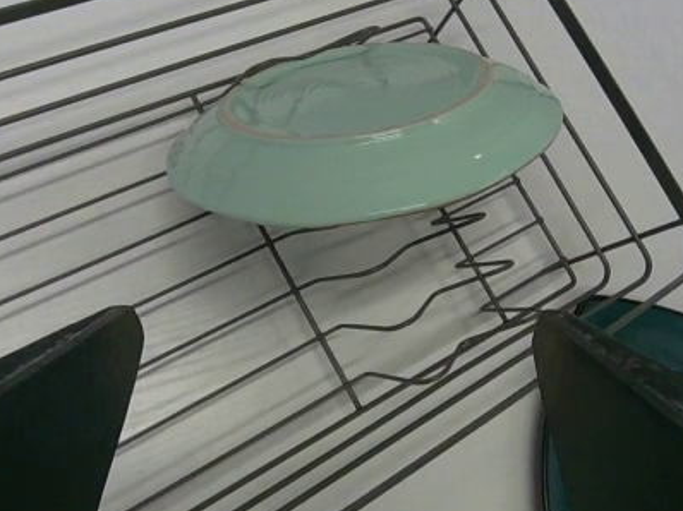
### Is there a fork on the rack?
No, there is no fork on the rack.

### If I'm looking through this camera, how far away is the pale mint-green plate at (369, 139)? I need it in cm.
26.9

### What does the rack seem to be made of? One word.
Metal

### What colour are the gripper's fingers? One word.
Black

